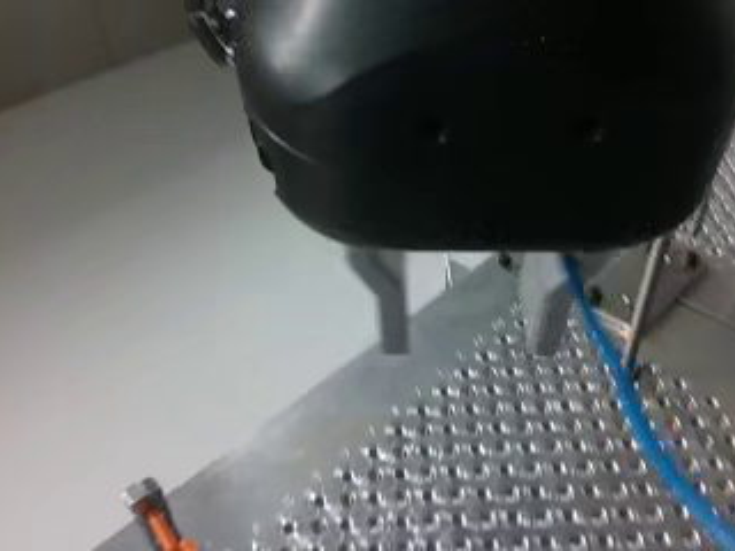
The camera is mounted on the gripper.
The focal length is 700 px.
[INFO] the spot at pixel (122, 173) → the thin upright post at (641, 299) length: 6.0 feet
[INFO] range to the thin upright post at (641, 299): 1.3 feet
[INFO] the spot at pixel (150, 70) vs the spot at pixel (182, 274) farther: The spot at pixel (150, 70)
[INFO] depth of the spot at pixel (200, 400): 4.4 feet
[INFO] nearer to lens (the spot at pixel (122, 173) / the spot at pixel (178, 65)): The spot at pixel (122, 173)
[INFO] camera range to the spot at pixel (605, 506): 1.1 feet
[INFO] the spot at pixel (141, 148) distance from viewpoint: 6.9 feet
